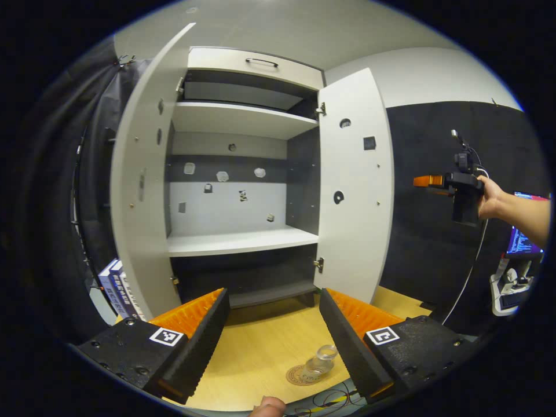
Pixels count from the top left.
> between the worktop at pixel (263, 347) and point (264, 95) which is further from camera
point (264, 95)
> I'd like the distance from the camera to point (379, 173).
0.364 m
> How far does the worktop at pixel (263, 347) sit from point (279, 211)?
0.604 m
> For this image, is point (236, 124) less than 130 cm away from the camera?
yes
